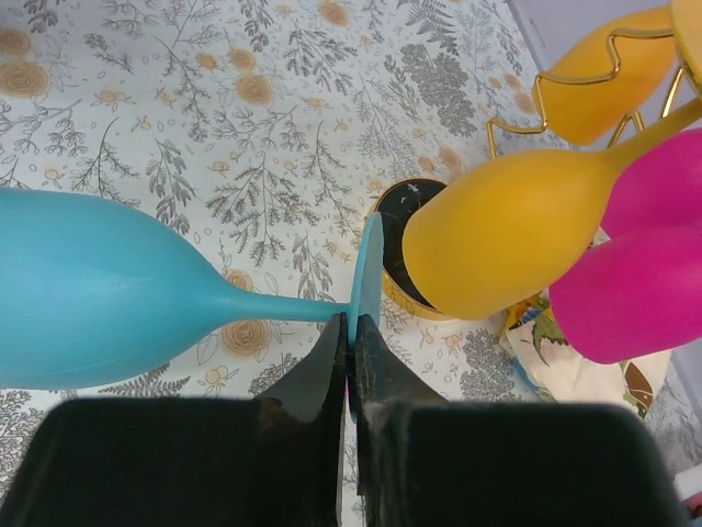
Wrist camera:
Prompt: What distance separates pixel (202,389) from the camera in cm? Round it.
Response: 33 centimetres

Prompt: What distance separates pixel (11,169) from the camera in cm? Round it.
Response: 33 centimetres

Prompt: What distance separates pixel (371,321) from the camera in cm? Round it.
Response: 13 centimetres

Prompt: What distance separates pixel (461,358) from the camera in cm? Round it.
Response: 43 centimetres

